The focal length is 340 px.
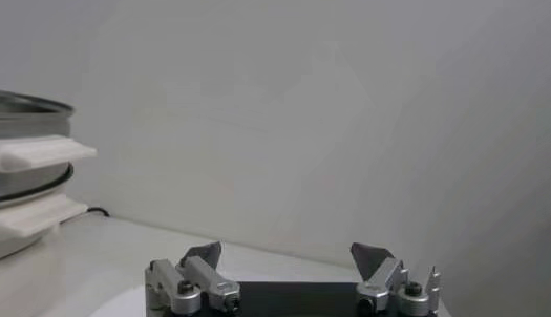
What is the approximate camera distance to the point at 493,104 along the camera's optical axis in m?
0.52

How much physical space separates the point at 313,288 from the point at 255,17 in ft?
1.61

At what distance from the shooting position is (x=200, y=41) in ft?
1.90

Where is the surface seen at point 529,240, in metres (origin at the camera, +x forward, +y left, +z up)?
(0.543, -0.404, -0.131)

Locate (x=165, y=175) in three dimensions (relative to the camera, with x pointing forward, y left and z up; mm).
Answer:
(616, 199, -31)

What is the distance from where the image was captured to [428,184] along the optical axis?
55.1 centimetres

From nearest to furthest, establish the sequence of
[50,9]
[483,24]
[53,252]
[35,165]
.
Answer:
[35,165]
[53,252]
[483,24]
[50,9]

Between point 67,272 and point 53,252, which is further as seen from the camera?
point 67,272

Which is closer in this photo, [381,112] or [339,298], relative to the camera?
[339,298]

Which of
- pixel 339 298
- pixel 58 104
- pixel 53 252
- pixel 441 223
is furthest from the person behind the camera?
pixel 441 223

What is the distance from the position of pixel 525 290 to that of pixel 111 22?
82.9 centimetres

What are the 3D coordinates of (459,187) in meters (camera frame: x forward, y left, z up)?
(0.545, -0.291, -0.046)

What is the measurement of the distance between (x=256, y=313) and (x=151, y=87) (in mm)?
543

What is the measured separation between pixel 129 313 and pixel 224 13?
0.46m

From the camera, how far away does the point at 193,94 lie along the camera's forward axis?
59.2 centimetres

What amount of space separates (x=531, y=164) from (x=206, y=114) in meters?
0.52

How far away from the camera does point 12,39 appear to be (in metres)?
0.63

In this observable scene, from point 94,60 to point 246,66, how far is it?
278 mm

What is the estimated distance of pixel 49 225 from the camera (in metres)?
0.30

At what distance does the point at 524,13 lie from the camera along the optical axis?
1.621ft

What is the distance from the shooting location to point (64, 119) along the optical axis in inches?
13.36

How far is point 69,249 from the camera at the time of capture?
508 mm

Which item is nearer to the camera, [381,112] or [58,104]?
[58,104]
